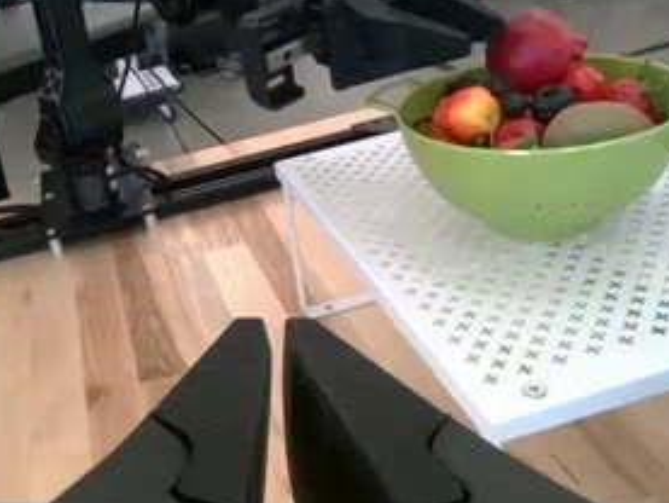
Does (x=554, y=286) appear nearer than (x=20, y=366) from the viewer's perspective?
Yes

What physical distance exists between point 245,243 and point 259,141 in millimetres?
236

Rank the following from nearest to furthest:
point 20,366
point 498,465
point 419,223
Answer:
point 498,465
point 419,223
point 20,366

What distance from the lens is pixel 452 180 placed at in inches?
16.39

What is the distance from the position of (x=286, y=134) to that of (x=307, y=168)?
0.423m

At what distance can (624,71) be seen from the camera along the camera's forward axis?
47.0cm

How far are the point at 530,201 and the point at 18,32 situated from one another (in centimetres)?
103.0

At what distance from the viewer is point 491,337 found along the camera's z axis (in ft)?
1.262

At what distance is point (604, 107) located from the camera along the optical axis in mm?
410

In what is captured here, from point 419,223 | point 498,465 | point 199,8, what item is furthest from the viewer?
point 199,8

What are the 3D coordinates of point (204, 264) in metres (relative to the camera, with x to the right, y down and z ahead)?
(-0.129, 0.013, 0.762)

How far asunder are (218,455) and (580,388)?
12.04 inches

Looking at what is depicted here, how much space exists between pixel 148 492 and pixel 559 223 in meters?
0.387

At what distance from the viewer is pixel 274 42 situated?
1.423 ft

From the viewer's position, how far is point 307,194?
0.546m

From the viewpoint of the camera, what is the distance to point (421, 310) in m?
0.408

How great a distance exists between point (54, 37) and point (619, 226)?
53.7 centimetres

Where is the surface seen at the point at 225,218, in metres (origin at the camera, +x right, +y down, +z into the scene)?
(-0.119, -0.035, 0.845)

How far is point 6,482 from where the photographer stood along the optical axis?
0.520 metres

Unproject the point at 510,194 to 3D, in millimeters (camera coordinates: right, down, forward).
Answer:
(84, -28, 404)

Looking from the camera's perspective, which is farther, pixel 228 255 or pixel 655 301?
pixel 228 255

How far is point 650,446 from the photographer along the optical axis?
20.14 inches
